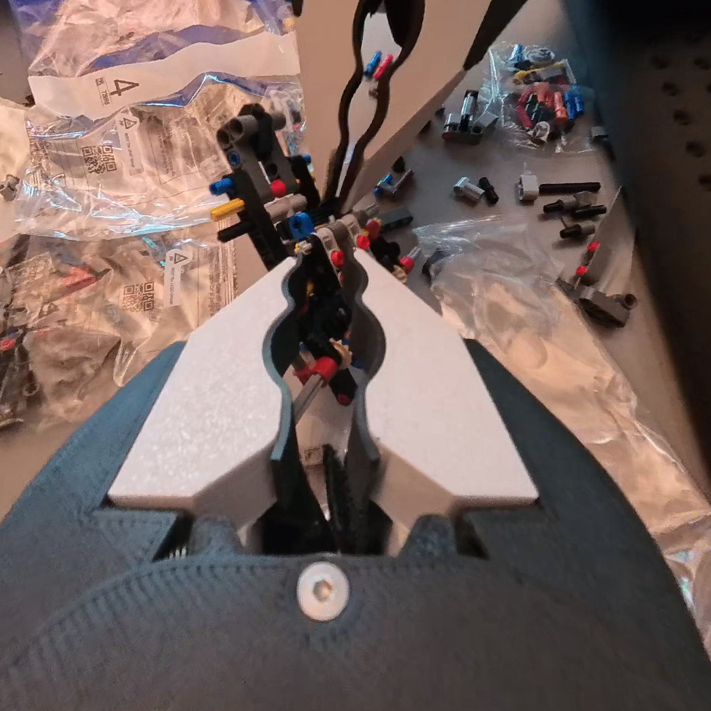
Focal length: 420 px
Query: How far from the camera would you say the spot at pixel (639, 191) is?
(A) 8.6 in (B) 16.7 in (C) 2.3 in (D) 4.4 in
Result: (A)
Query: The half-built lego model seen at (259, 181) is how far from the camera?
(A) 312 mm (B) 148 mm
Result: (B)
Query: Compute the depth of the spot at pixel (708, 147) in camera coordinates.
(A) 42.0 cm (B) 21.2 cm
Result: (B)
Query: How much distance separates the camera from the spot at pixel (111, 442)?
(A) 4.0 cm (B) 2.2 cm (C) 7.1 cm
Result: (C)
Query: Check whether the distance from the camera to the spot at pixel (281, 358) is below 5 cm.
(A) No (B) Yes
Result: (A)
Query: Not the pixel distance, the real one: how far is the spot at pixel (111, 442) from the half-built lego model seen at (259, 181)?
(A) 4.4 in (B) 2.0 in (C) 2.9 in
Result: (A)
